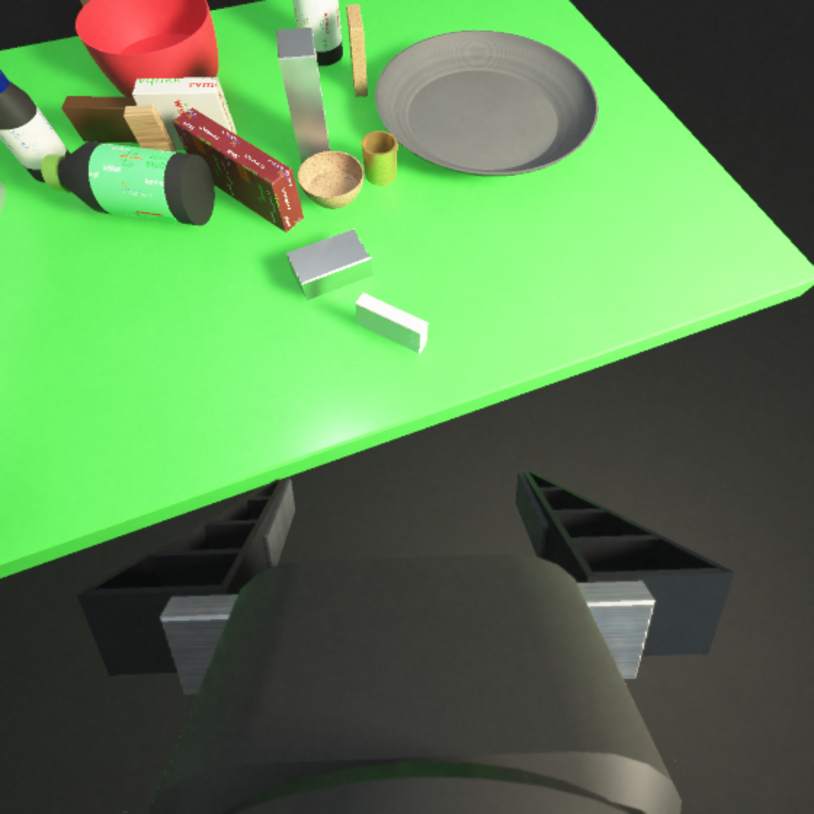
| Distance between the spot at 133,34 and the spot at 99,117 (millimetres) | 163mm |
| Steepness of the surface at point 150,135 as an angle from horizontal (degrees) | 90 deg |
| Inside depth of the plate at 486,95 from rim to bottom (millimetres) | 23mm |
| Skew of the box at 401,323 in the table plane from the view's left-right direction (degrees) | 29 deg |
